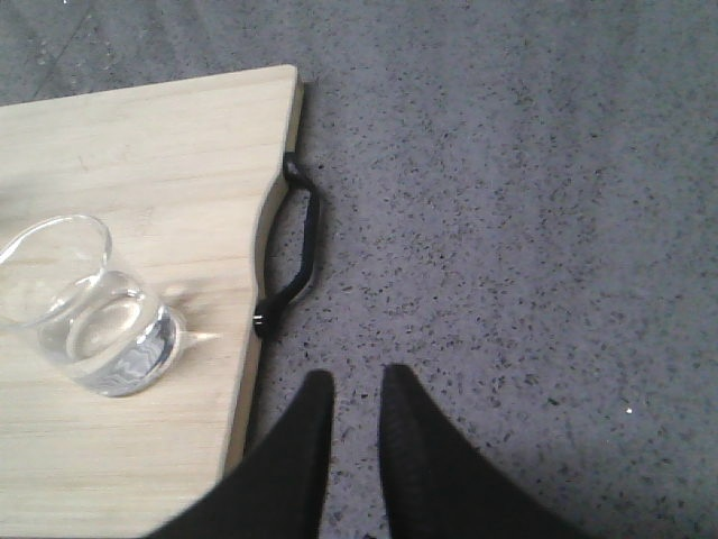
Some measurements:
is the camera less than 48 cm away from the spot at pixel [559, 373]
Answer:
yep
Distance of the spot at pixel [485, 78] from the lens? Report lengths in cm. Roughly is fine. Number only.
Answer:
34
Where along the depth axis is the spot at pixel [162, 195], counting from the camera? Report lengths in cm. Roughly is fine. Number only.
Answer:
29
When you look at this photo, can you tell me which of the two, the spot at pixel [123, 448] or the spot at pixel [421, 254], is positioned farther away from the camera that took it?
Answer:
spot at pixel [421, 254]
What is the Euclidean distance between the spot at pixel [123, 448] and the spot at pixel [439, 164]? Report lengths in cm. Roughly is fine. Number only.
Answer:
20
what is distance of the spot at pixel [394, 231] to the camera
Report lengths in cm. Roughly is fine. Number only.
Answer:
27
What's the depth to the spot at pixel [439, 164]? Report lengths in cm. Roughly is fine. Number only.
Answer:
30
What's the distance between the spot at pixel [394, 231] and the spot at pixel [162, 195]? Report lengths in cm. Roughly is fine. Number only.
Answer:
13
